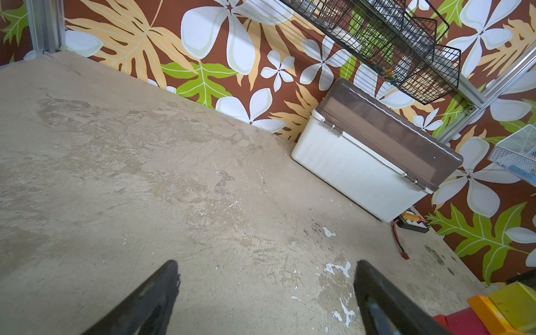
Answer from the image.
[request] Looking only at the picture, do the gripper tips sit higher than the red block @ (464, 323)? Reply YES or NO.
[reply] YES.
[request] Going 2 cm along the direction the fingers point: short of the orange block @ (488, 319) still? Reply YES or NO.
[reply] YES
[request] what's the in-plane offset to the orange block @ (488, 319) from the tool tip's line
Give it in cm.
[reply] It needs 21.7 cm to the right and 11.9 cm down.
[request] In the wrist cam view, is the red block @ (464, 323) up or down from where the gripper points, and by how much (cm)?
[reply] 13.7 cm down relative to the gripper axis.
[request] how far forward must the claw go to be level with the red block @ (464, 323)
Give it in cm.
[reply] 4.1 cm forward.
